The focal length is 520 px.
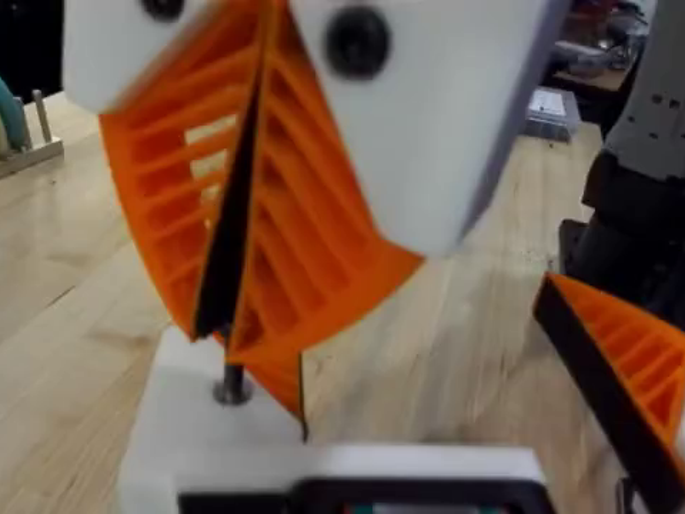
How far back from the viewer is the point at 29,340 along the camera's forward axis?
354 mm

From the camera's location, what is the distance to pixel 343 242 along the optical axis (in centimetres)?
11.3

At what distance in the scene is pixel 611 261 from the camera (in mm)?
449

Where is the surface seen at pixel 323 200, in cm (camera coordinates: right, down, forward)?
(-0.4, -1.2, 11.2)

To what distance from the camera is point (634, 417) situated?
148 millimetres

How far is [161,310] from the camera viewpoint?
39.8 cm

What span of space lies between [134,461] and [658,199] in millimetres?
413

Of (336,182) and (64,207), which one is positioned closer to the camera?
(336,182)

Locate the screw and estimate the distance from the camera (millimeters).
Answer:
(229, 386), 121 millimeters

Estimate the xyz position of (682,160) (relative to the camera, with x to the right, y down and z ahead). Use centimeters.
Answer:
(23.5, -6.7, 38.2)

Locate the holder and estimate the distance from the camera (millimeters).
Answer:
(197, 414), 102 millimeters

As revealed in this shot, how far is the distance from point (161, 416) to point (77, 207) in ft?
1.532

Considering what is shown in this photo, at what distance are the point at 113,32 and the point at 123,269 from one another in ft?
1.160

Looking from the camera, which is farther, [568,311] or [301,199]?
[568,311]

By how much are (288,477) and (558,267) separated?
492mm

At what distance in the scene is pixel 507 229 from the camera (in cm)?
57.9

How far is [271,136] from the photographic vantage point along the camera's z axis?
0.111 m

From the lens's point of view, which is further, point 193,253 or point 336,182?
point 193,253

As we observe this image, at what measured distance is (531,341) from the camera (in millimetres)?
433
